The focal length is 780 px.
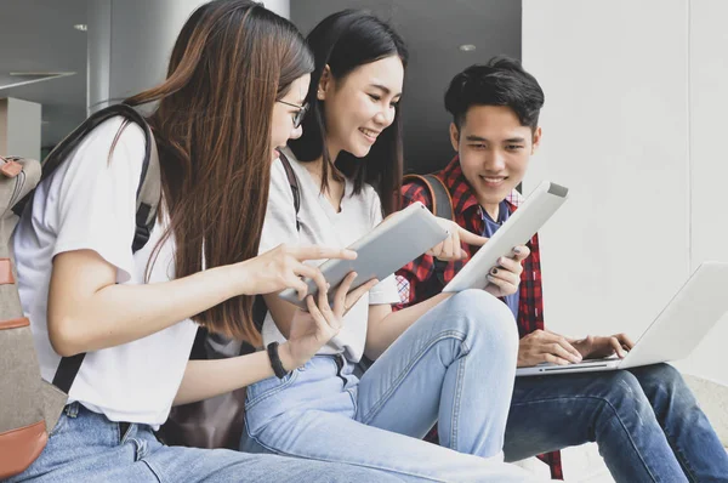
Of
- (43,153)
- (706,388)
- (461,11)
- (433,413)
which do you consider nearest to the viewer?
(433,413)

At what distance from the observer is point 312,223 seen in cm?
161

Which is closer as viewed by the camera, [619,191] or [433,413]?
[433,413]

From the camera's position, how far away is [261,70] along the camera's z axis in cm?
115

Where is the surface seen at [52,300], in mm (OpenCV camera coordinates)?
(-359, 68, 898)

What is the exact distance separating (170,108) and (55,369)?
0.40 meters

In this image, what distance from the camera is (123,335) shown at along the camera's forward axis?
36.4 inches

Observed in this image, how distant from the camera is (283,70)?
120cm

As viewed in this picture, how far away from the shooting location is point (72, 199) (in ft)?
3.06

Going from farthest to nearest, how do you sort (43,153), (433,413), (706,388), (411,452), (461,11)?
1. (43,153)
2. (461,11)
3. (706,388)
4. (433,413)
5. (411,452)

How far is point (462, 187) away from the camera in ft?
7.07

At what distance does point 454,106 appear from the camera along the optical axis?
2297 millimetres

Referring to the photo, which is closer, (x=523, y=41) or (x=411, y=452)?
(x=411, y=452)

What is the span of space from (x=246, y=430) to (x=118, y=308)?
1.75ft

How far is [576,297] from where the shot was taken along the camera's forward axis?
3.50 m

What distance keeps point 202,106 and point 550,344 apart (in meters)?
0.98

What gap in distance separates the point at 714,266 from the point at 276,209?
0.88 metres

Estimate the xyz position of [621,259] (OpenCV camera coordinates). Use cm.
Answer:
(115, 8, 346)

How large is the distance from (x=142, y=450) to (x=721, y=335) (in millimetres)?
2986

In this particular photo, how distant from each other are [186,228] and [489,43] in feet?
16.6

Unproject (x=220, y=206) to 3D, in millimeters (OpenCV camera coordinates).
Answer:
(-205, -49, 1111)

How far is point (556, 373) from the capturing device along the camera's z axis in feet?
5.63
